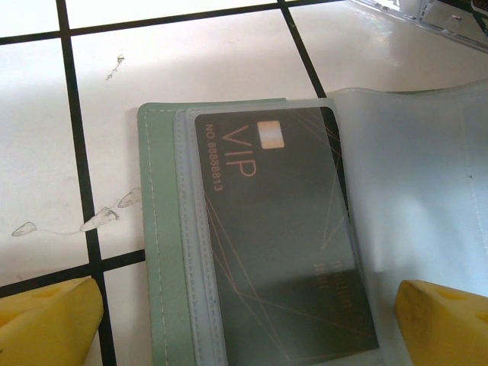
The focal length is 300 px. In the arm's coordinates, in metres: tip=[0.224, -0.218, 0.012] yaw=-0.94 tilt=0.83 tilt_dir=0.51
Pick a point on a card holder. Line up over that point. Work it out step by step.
Card holder: pixel (156, 229)
Where the gripper would land: (247, 294)
Error right in the picture ≈ -0.029 m
Error up in the picture ≈ 0.020 m
Picture right, in the arm's axes = (cos(yaw), sin(yaw)) = (cos(-0.94), sin(-0.94)) = (0.590, -0.808)
Picture up, in the arm's axes = (-sin(yaw), cos(yaw)) = (0.808, 0.590)
Move = error right * picture right + error up * picture up = -0.029 * (0.590, -0.808) + 0.020 * (0.808, 0.590) = (-0.001, 0.035) m
Target = tip + move = (0.224, -0.218) + (-0.001, 0.035) = (0.223, -0.183) m
Length of the move = sqrt((-0.001)^2 + 0.035^2) = 0.035 m
Already lined up (within 0.02 m)? 0.035 >= 0.02, so no
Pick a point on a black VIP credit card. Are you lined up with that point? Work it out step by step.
Black VIP credit card: pixel (274, 229)
Where the gripper would land: (247, 294)
Error right in the picture ≈ 0.010 m
Error up in the picture ≈ 0.020 m
Picture right, in the arm's axes = (cos(yaw), sin(yaw)) = (cos(-0.94), sin(-0.94)) = (0.590, -0.808)
Picture up, in the arm's axes = (-sin(yaw), cos(yaw)) = (0.808, 0.590)
Move = error right * picture right + error up * picture up = 0.010 * (0.590, -0.808) + 0.020 * (0.808, 0.590) = (0.022, 0.004) m
Target = tip + move = (0.224, -0.218) + (0.022, 0.004) = (0.246, -0.214) m
Length of the move = sqrt(0.022^2 + 0.004^2) = 0.022 m
Lined up (within 0.02 m)? 0.022 >= 0.02, so no
